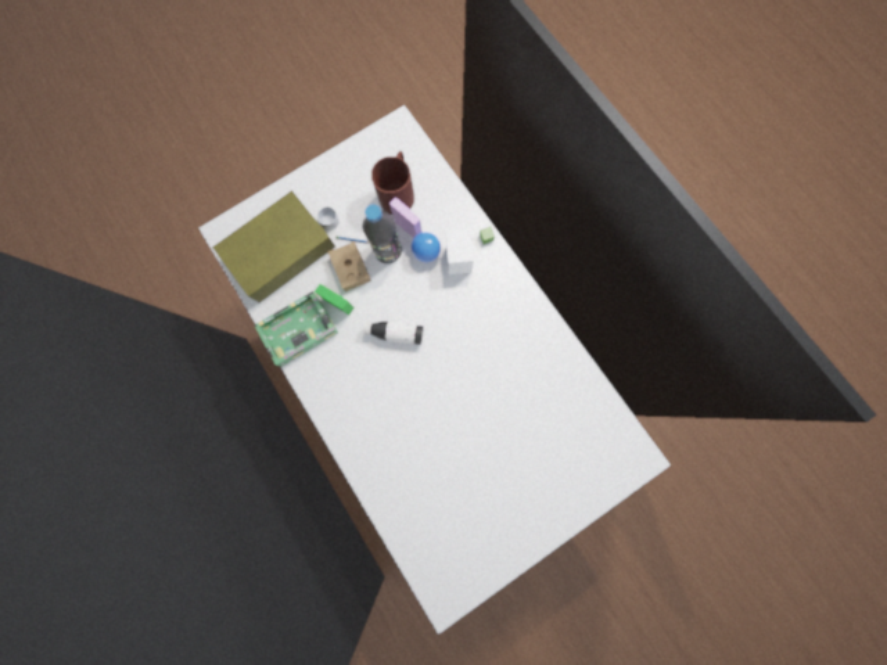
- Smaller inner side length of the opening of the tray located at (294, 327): 85 mm
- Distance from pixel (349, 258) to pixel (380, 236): 144 mm
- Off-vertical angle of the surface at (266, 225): 90°
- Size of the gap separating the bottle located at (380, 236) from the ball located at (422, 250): 24 mm
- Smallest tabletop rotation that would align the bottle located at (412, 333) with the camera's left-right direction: 7°
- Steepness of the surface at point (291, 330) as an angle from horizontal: 0°
